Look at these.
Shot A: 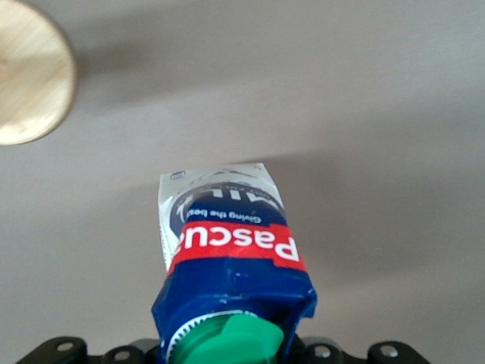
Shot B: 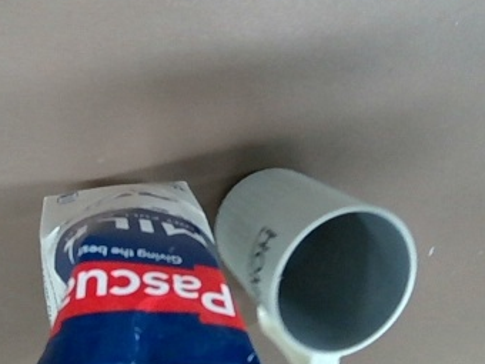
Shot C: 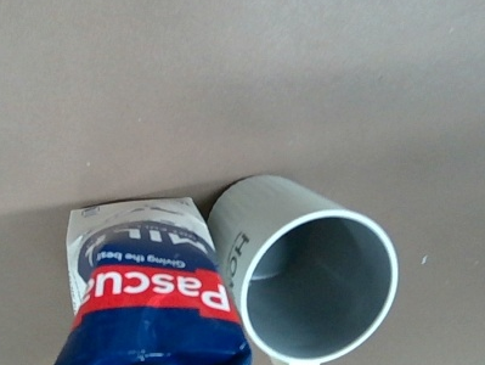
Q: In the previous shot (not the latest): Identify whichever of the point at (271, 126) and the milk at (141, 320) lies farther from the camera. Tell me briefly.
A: Probably the point at (271, 126).
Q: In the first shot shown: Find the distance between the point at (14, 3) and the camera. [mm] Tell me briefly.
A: 347 millimetres from the camera.
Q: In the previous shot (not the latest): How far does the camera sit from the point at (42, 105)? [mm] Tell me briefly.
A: About 298 millimetres from the camera.
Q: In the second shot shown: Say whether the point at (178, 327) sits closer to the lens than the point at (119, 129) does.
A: Yes
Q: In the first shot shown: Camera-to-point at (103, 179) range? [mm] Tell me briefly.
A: Its depth is about 376 millimetres.
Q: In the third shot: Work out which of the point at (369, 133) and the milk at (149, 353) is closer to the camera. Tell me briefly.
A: Looks like the milk at (149, 353).
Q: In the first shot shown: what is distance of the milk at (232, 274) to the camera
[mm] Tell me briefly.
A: I'd say 124 millimetres.
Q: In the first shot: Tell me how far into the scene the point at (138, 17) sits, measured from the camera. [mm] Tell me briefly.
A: Estimated at 352 millimetres.
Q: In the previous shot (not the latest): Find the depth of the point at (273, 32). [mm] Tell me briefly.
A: The depth is 337 millimetres.
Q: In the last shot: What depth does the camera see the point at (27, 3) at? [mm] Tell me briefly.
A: The camera is 253 millimetres from the point at (27, 3).
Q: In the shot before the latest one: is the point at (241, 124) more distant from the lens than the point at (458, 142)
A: No
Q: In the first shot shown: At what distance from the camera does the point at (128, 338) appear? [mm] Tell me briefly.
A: Somewhere near 399 millimetres.
